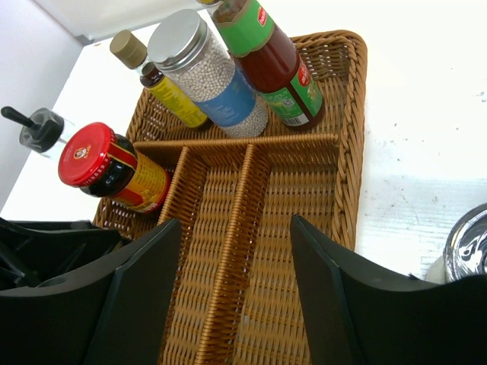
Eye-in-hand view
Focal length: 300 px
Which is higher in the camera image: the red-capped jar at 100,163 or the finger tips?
the red-capped jar at 100,163
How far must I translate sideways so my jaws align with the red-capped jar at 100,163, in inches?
5 inches left
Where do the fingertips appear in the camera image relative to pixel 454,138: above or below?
below
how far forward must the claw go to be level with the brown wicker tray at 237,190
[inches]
about 4 inches
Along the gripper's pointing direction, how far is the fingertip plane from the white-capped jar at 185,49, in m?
about 0.16 meters
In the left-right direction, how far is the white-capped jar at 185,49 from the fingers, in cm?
4 centimeters left
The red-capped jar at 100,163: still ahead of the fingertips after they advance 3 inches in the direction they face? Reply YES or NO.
YES
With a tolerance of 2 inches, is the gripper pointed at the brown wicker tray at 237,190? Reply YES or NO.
NO
